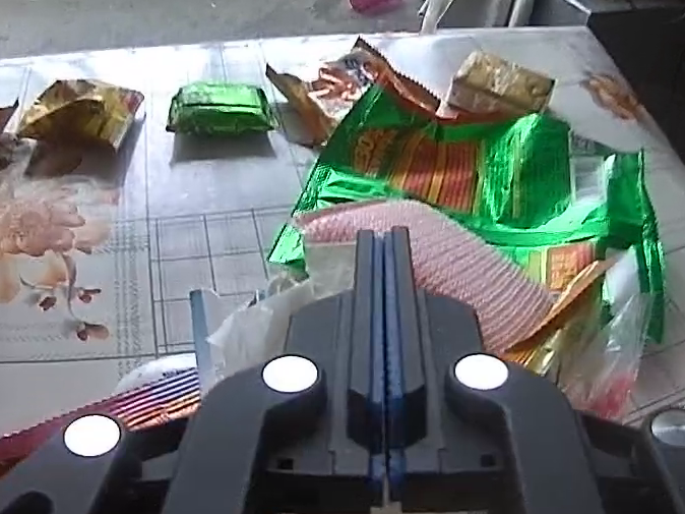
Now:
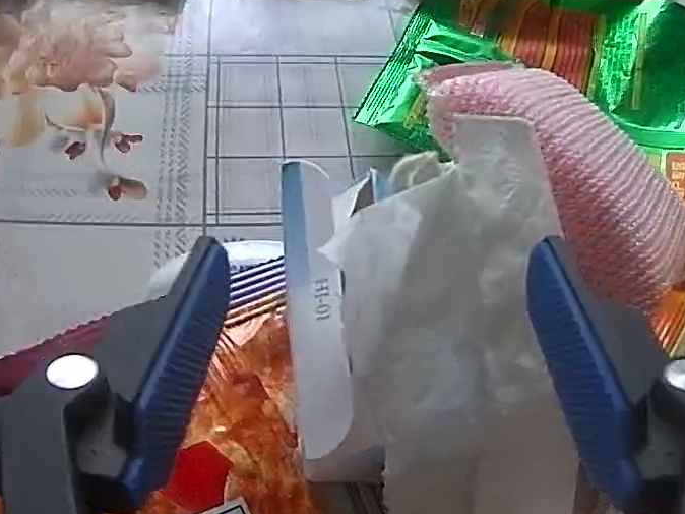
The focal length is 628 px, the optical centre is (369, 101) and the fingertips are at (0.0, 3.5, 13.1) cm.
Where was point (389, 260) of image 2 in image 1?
[251, 344]
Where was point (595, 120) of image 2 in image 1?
[447, 233]
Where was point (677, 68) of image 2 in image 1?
[551, 175]
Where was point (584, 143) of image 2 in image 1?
[432, 252]
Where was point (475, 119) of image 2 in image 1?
[317, 247]
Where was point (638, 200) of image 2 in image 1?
[481, 289]
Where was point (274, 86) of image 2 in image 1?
[204, 239]
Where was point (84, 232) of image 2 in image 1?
[61, 367]
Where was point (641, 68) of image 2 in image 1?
[519, 181]
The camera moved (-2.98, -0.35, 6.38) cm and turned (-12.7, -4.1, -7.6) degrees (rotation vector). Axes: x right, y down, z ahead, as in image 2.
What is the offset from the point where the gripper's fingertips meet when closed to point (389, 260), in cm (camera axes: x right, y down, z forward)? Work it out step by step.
In image 1: (251, 344)
Lens distortion: too large to triangulate
Depth by eye ≈ 12.0 cm
Right of the camera = (x - centre x) · depth / focal length = (389 - 369) · 12.0 / 628 = 0.4 cm
Down from the camera = (y - centre y) · depth / focal length = (260 - 101) · 12.0 / 628 = 3.0 cm
From the fingertips = (right, down, depth) - fingertips = (0.4, 3.0, 12.0) - (0.0, 3.5, 13.1) = (0.4, -0.5, -1.1) cm
If I closed now, would that point be between the fingertips? yes
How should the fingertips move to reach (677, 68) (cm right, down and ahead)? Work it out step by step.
In image 1: (551, 175)
Lens distortion: too large to triangulate
Depth by eye ≈ 32.8 cm
Right of the camera ≈ 17.6 cm
Down from the camera ≈ -1.9 cm
From the fingertips = (right, down, depth) - fingertips = (17.6, -1.9, 32.8) - (0.0, 3.5, 13.1) = (17.6, -5.4, 19.7) cm
If I closed now, would that point be between the fingertips? no
